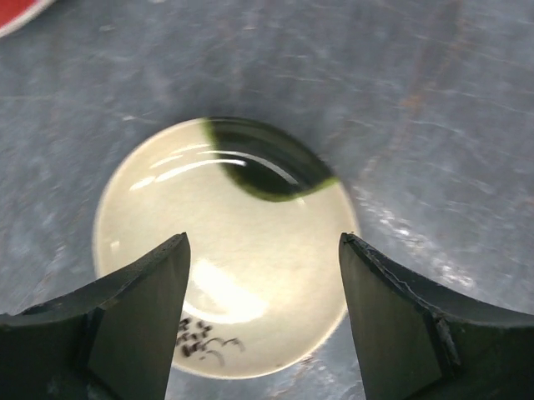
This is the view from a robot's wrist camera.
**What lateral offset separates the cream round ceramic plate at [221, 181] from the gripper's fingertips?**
2.6 cm left.

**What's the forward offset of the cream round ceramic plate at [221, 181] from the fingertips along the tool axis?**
About 6.2 cm.

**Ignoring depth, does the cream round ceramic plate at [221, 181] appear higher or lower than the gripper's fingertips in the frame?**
Higher.

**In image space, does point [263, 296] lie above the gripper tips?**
No.

